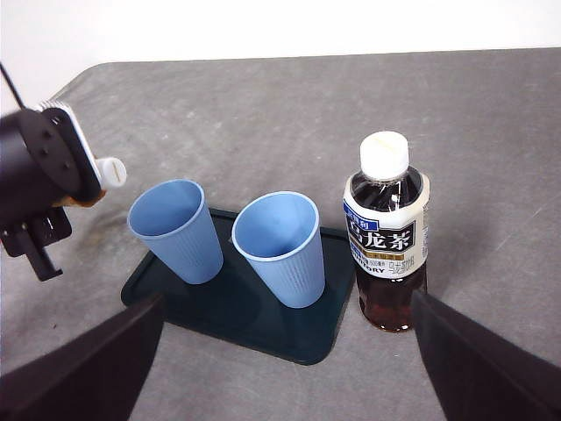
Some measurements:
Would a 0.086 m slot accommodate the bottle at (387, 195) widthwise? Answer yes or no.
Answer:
Yes.
